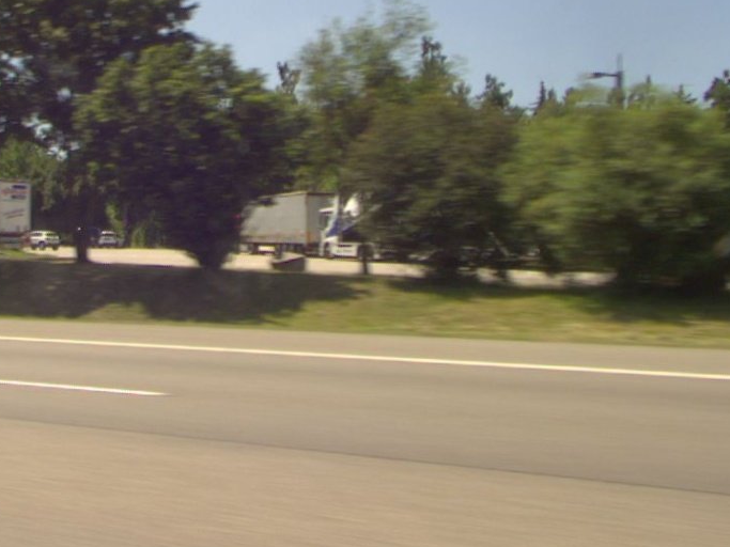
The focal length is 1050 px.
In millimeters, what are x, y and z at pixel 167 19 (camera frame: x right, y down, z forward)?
(-5624, -6977, 29353)

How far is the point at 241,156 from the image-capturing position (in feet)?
86.9

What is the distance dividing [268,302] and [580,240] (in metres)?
7.00

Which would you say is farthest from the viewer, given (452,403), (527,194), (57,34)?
(57,34)

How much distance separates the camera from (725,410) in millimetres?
9991

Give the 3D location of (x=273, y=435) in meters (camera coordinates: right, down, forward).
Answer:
(-0.72, 1.20, 8.14)

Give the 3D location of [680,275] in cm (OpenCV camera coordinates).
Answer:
(600, 0, 2223)

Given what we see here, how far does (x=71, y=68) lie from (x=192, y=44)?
176 inches

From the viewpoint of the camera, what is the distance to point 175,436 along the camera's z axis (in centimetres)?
795

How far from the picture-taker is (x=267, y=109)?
2554 centimetres

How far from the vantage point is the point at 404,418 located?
358 inches

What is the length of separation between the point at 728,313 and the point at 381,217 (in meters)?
7.55

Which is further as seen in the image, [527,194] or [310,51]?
[310,51]

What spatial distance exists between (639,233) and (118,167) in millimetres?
11960

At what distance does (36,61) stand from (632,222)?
16455 mm

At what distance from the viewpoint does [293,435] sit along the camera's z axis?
8.12 metres

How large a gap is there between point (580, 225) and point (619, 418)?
13147mm

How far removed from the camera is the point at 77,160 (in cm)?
2716

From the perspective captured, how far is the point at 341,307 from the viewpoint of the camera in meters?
24.0

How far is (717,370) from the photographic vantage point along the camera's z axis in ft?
42.8

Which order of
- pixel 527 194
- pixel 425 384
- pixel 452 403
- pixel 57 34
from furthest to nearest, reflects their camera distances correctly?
pixel 57 34
pixel 527 194
pixel 425 384
pixel 452 403

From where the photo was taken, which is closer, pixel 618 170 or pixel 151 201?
pixel 618 170

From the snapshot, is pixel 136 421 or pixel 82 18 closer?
pixel 136 421
